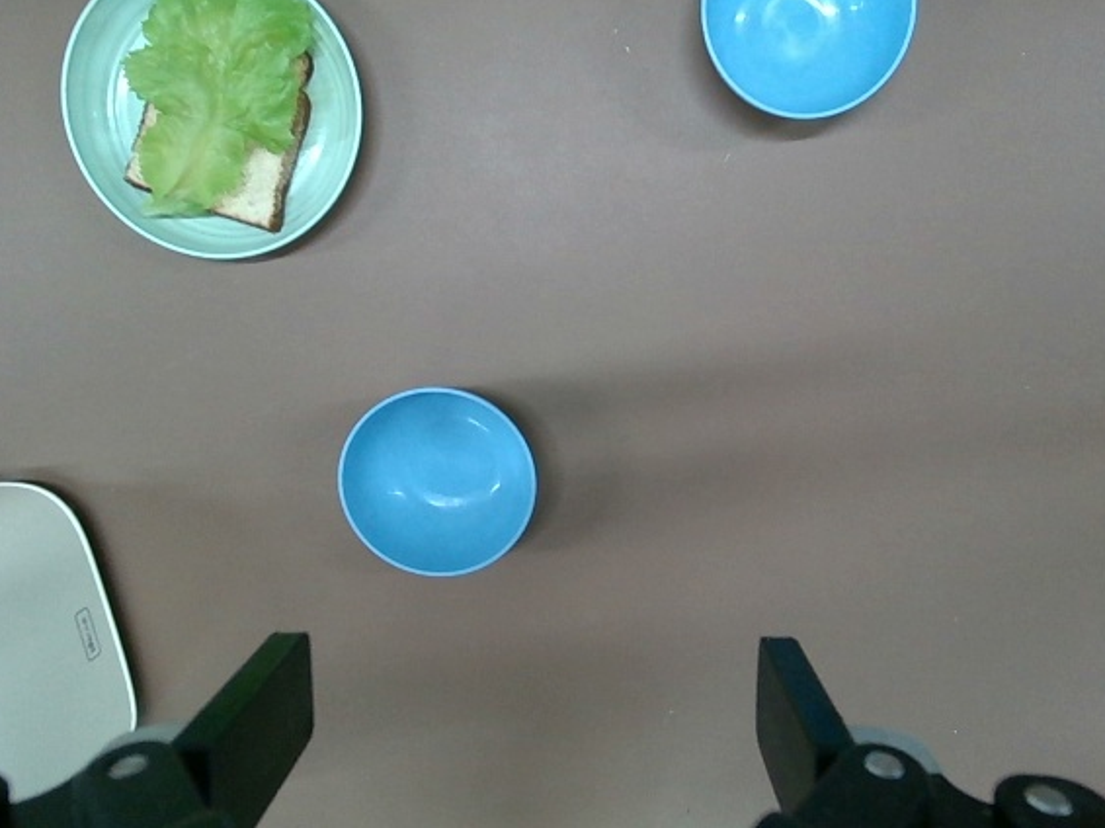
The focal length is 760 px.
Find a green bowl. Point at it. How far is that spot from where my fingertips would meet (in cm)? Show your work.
Where the fingertips would meet: at (538, 653), depth ≈ 16.4 cm
Green bowl: at (100, 104), depth ≈ 51.2 cm
Ahead = object depth − fingertip depth = 51.2 − 16.4 = 34.8 cm
Right of the fingertips ≈ -32.1 cm
Down from the fingertips ≈ -24.2 cm
Total distance = √(ahead² + right² + down²) = √(34.8² + (-32.1)² + (-24.2)²) = 53.2 cm
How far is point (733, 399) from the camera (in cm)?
56.1
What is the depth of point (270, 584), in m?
0.585
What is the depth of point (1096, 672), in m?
0.597
